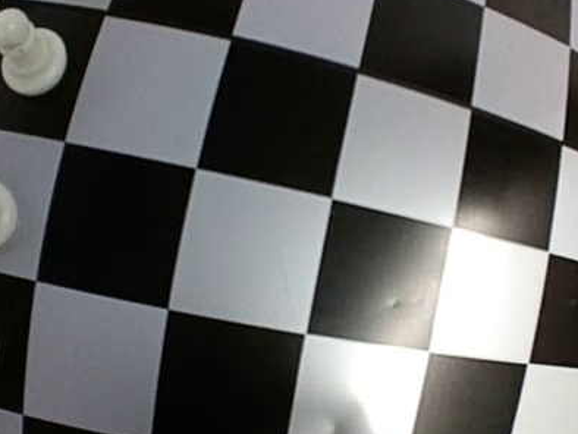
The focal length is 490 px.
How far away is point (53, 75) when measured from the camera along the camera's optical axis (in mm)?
101

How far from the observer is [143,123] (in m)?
0.107

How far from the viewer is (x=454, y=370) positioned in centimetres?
11.5

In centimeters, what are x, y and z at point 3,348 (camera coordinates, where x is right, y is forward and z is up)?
(-6.7, 9.9, -2.8)

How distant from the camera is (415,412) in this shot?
112mm

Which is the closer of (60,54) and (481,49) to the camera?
(60,54)

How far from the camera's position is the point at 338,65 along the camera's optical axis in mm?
115

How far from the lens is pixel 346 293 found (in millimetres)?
112

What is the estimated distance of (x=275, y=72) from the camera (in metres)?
0.113

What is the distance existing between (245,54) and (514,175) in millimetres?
75

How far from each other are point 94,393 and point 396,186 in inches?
3.36

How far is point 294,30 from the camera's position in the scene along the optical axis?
114 mm

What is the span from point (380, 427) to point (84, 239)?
8.2 centimetres

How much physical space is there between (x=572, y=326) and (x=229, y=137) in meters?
0.106

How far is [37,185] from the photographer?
0.103 m

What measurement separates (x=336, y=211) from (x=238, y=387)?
4.6cm

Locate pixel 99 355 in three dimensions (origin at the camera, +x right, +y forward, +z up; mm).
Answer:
(-43, 102, -30)

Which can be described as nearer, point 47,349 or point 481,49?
point 47,349

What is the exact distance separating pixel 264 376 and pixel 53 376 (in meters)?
0.049

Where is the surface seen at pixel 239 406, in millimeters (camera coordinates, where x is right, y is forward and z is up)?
(-12, 106, -43)
